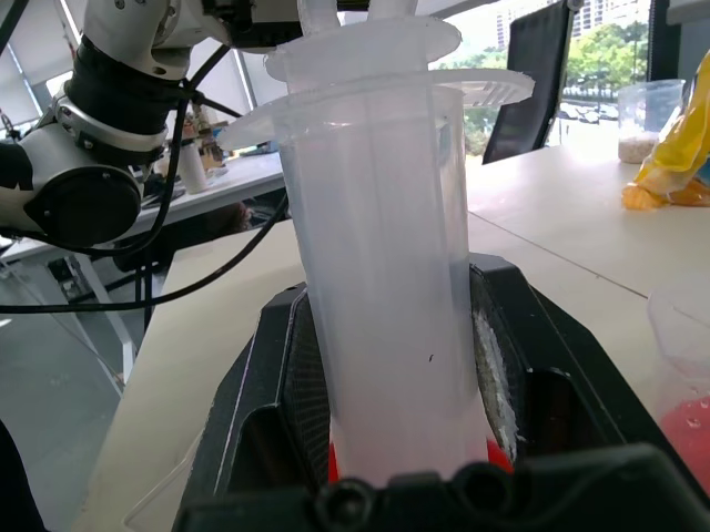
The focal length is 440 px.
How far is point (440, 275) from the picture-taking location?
8.0 cm

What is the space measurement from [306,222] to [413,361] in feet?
0.11

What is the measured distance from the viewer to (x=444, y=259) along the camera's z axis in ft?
0.26

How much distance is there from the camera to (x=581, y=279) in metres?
0.35

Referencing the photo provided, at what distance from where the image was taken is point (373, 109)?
7.0 centimetres

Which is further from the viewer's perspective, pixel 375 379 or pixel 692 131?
pixel 692 131

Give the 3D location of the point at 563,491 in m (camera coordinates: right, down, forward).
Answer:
(0.027, 0.028, 0.054)

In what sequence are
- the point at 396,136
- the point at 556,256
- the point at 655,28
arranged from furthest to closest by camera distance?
1. the point at 655,28
2. the point at 556,256
3. the point at 396,136

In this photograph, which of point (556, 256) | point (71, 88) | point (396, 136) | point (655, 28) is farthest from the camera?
point (655, 28)

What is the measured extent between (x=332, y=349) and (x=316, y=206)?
2.7 cm

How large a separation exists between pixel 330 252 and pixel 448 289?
0.075 ft

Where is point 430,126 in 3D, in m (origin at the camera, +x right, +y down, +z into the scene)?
(0.014, -0.023, 0.074)

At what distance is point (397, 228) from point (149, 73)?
233 millimetres

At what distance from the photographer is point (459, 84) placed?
0.07 metres

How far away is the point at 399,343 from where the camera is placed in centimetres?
8.0

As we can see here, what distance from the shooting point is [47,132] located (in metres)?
0.27

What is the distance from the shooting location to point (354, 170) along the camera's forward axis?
74 millimetres

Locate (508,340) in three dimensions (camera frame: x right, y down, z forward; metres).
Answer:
(0.024, 0.011, 0.065)

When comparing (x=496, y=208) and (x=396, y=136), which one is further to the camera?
(x=496, y=208)

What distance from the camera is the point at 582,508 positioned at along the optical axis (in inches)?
2.03

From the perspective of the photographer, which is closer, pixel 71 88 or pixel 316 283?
pixel 316 283

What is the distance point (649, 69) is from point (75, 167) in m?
0.94

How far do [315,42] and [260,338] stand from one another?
0.166 feet
